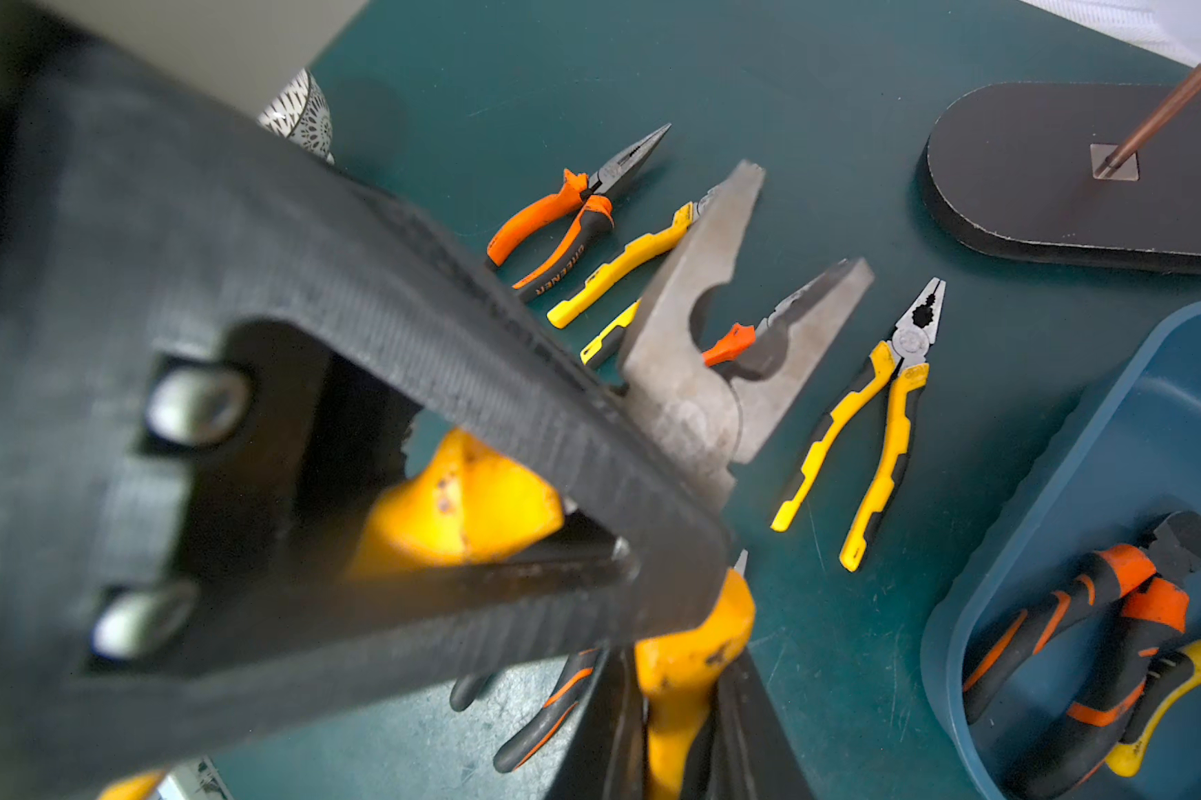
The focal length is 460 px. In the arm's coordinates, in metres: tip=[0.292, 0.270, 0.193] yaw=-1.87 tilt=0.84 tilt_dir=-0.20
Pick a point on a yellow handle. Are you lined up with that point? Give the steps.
Yellow handle: pixel (679, 672)
Going straight down, the gripper lands at: (689, 672)
Gap right in the image ~ 0.000 m
Gap up in the image ~ 0.003 m
Image right, in the arm's axes = (cos(yaw), sin(yaw)) = (cos(-1.87), sin(-1.87)) = (-0.295, -0.956)
Image up, in the arm's axes = (-sin(yaw), cos(yaw)) = (0.956, -0.295)
Move = gap right * image right + gap up * image up = 0.000 * (-0.295, -0.956) + 0.003 * (0.956, -0.295) = (0.003, -0.001) m
Target = tip + move = (0.292, 0.270) + (0.003, -0.001) = (0.295, 0.269) m
Length of the move = sqrt(0.003**2 + (-0.001)**2) = 0.003 m
Lined up (within 0.02 m)? 0.003 < 0.02, so yes
